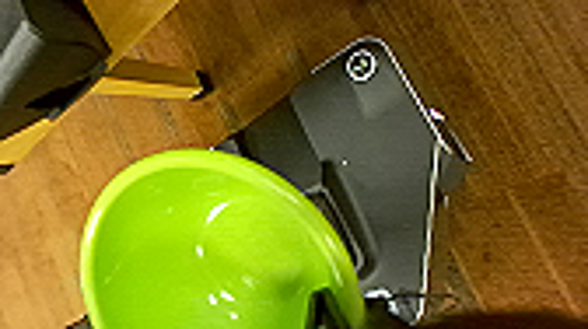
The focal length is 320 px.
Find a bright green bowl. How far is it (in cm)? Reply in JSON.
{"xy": [211, 250], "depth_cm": 17.1}
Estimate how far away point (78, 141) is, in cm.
163.0
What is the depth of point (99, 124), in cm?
152.9
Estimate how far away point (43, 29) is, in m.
0.25
